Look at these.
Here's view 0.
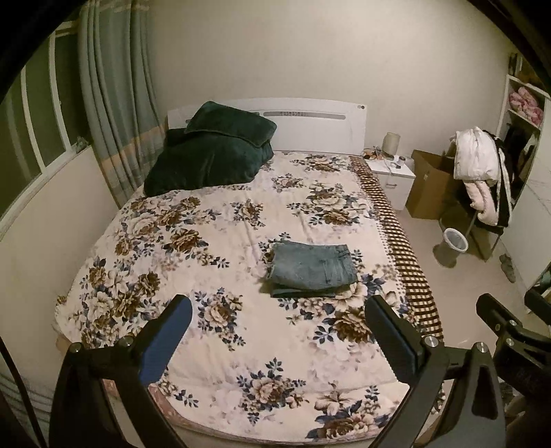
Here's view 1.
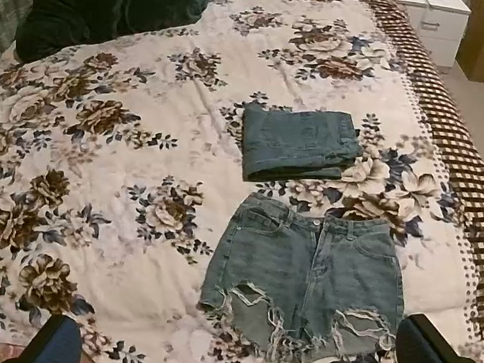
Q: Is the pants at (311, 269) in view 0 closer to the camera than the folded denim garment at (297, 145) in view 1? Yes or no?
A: Yes.
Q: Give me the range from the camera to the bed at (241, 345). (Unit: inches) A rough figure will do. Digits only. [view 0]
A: 25
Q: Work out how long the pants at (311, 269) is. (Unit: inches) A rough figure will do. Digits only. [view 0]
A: 13
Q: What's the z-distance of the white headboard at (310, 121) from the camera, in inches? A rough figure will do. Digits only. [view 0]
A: 63
